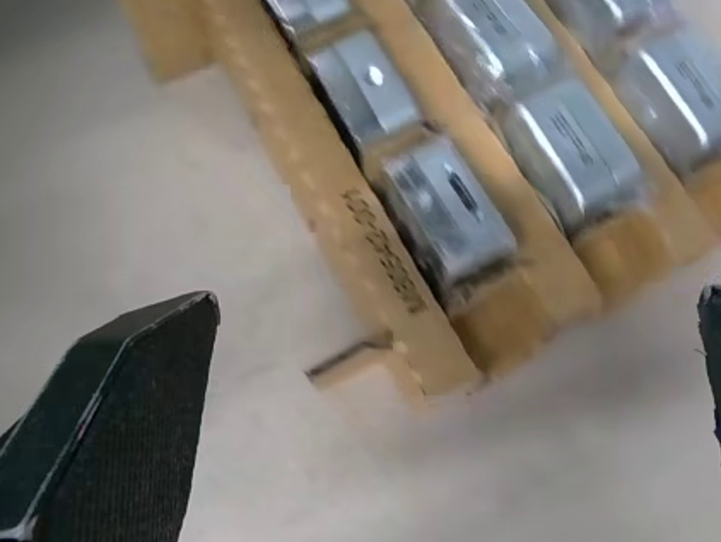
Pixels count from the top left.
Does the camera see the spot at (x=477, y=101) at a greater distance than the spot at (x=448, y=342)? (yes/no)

Yes.

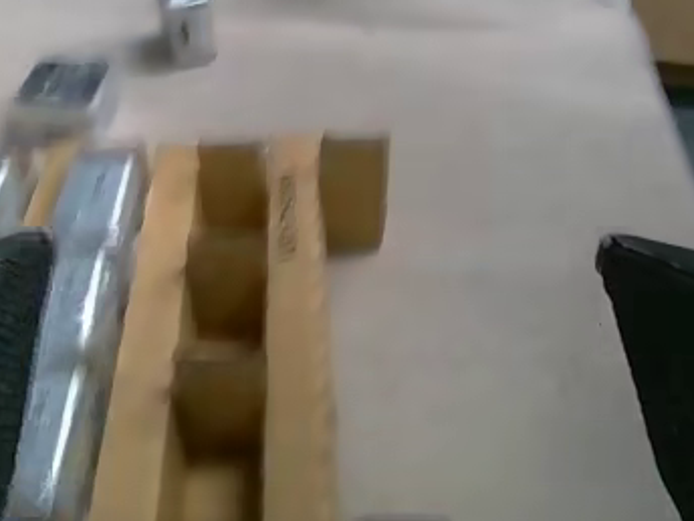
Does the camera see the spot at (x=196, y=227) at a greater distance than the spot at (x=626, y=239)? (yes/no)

Yes.

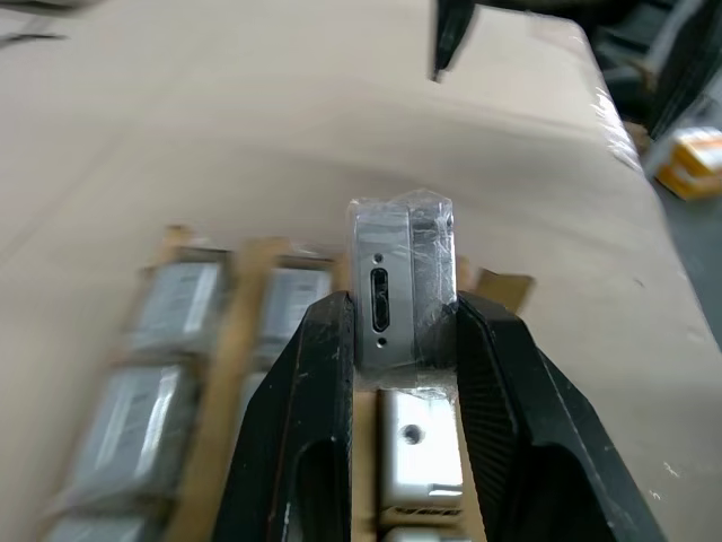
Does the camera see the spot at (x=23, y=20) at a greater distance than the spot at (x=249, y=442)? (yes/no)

Yes.

